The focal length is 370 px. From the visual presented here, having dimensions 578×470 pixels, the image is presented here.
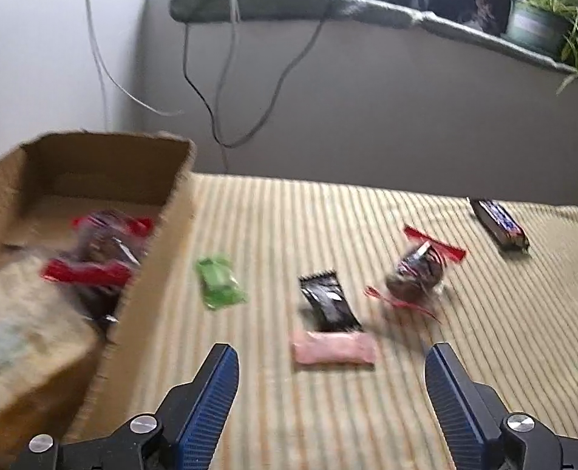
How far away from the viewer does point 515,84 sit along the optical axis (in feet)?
1.969

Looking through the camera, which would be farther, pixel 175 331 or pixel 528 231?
pixel 528 231

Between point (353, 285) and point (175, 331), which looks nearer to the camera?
point (175, 331)

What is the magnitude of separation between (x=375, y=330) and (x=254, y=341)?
0.258 ft

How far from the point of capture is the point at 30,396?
0.126 m

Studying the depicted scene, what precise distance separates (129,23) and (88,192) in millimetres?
363

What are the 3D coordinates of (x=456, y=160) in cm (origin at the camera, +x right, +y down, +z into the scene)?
(34.0, -15.7, 70.5)

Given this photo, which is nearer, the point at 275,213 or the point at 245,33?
the point at 275,213

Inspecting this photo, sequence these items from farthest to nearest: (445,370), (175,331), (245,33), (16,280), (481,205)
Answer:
1. (245,33)
2. (481,205)
3. (175,331)
4. (16,280)
5. (445,370)

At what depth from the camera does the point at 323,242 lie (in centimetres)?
29.8

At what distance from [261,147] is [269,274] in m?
0.473

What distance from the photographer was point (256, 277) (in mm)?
259

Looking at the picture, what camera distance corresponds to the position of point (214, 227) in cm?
29.8

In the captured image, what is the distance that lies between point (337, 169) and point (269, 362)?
0.563 m

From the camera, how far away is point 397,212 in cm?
34.7

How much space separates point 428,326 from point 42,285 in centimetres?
24.2

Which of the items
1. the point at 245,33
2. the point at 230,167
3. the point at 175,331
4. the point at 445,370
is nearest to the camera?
the point at 445,370

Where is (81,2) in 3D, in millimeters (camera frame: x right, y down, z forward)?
(-263, -283, 340)

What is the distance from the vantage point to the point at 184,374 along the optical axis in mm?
191

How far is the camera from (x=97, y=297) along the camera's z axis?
0.185 metres

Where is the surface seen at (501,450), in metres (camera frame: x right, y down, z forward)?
(0.045, 0.047, 0.062)

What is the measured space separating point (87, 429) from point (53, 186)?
10.69 inches

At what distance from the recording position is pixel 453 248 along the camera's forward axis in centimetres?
26.9
